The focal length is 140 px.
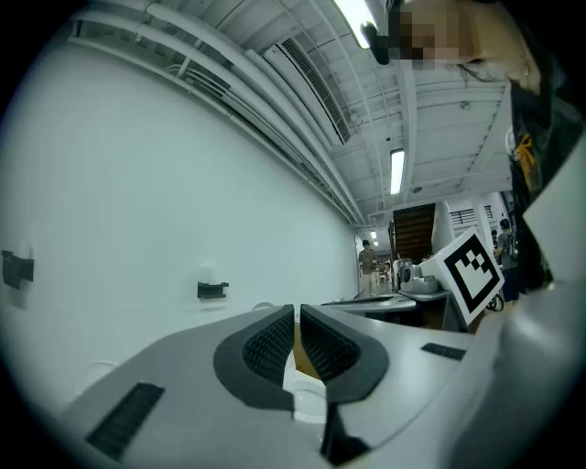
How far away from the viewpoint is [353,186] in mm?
2896

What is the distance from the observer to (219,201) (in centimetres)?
95.1

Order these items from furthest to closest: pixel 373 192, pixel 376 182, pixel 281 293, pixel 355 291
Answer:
1. pixel 355 291
2. pixel 373 192
3. pixel 376 182
4. pixel 281 293

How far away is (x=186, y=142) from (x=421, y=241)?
583.6 cm

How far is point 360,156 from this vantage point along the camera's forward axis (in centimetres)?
207.7

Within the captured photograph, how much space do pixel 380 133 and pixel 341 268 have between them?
2770 mm

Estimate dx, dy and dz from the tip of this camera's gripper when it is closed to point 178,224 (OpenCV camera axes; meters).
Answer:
(-0.708, -0.114, 0.577)

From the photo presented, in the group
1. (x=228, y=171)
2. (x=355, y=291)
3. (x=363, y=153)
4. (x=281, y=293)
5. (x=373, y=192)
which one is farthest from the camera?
(x=355, y=291)

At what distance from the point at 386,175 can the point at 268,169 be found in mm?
2470

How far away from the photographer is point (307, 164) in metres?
1.92

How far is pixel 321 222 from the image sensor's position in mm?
2546

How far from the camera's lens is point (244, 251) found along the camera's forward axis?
106.5 centimetres

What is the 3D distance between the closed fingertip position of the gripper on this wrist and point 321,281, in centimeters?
217.3

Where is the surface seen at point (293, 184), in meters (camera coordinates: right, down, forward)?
(-0.016, -0.728, 1.922)

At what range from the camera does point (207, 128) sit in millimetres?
894

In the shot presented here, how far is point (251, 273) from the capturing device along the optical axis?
1.08 m

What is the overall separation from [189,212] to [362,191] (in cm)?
340.5

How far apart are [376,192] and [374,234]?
241.2 cm

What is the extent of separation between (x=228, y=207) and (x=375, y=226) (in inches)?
191.01

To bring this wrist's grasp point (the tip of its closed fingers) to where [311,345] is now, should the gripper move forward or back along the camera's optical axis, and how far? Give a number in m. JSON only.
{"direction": "back", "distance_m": 0.026}

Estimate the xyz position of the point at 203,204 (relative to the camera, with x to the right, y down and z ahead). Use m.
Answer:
(-0.627, -0.209, 0.844)

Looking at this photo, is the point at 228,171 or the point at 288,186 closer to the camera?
the point at 228,171

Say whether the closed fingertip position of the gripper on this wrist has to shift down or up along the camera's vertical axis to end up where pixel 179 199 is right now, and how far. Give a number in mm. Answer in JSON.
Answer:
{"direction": "up", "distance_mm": 278}

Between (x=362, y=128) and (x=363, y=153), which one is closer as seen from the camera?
(x=362, y=128)

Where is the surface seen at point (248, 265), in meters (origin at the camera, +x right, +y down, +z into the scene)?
(-0.373, 0.246, 1.077)

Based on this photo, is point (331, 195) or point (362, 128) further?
point (331, 195)

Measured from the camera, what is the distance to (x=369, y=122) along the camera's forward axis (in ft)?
4.79
